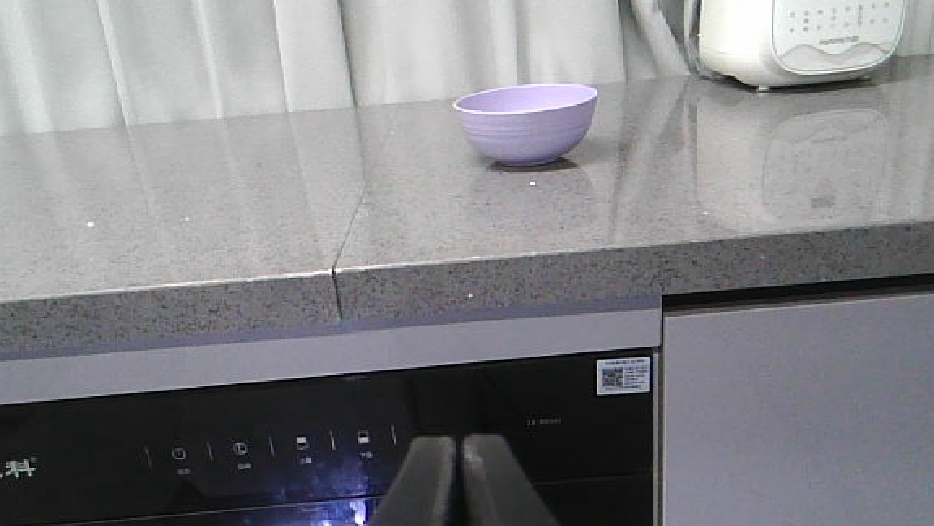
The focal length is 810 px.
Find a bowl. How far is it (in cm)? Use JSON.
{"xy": [524, 122], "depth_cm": 69.3}
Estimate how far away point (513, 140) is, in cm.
70.8
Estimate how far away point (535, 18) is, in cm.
111.0
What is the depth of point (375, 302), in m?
0.554
